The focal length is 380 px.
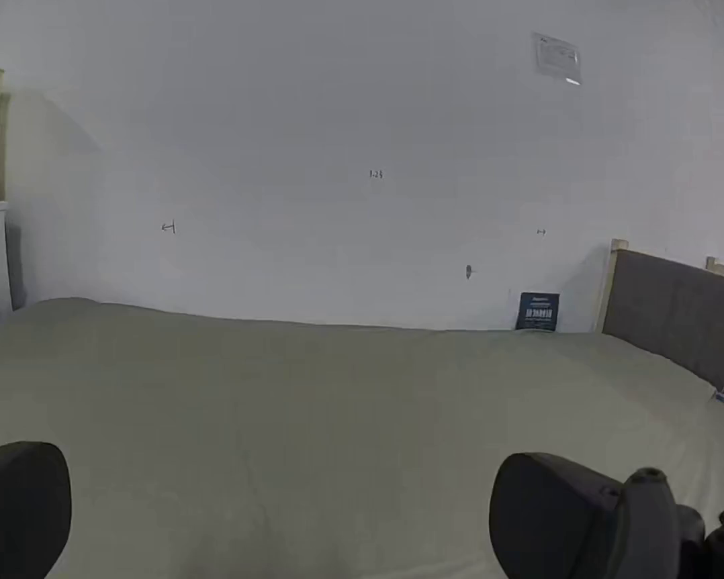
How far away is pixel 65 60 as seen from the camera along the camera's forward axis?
87.5 cm

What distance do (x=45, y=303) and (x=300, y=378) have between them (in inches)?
35.50

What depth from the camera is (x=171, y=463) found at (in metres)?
0.448

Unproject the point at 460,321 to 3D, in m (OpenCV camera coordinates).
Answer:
(0.339, 0.108, 1.288)

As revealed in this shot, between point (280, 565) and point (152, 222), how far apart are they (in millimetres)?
1071

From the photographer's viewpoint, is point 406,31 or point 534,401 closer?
point 534,401

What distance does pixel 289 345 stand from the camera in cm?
94.1

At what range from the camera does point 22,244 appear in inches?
39.18

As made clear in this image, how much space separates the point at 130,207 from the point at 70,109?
1.445 ft

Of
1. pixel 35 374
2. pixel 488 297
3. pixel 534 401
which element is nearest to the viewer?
pixel 35 374

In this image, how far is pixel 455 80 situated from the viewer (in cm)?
110.6

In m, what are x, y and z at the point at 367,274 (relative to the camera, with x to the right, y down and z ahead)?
(0.019, -0.046, 1.203)

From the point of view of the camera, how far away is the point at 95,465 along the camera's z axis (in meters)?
0.397

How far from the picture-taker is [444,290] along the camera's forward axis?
1.255m

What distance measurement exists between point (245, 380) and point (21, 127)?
1.254m

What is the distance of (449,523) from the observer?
42.7 cm

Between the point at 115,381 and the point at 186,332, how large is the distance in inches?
12.63

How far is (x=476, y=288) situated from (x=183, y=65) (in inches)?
47.61

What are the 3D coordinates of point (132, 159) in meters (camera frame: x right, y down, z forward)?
(-0.717, -0.421, 1.010)

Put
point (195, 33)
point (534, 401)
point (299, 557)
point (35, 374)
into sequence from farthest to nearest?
1. point (195, 33)
2. point (534, 401)
3. point (35, 374)
4. point (299, 557)

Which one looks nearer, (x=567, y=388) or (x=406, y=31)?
(x=567, y=388)

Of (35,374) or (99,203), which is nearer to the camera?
(35,374)

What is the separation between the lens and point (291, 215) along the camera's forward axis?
1129mm
